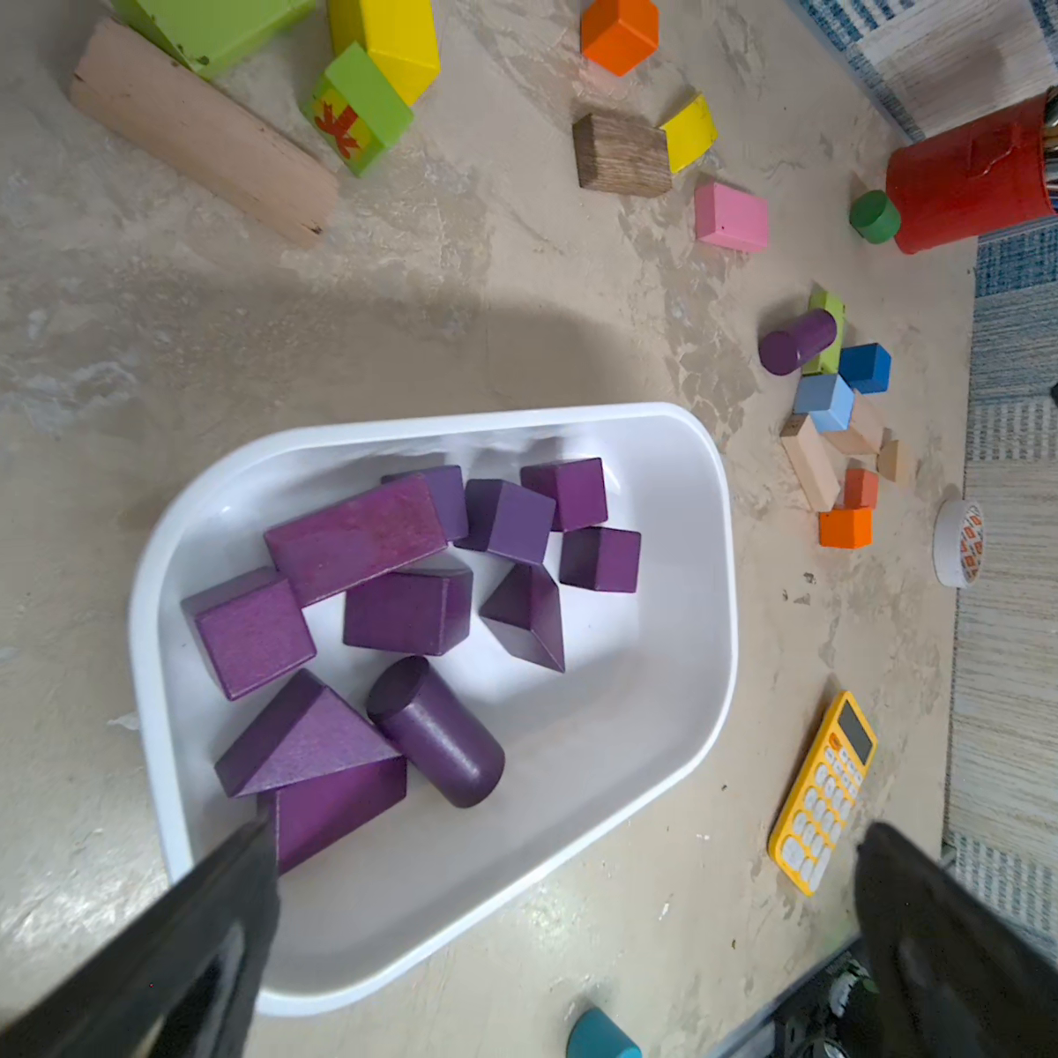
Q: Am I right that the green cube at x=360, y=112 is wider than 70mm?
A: No.
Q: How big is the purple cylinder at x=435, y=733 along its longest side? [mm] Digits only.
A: 64
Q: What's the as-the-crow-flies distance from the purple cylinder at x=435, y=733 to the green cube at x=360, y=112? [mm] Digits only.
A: 214
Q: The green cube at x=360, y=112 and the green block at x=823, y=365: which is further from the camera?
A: green block
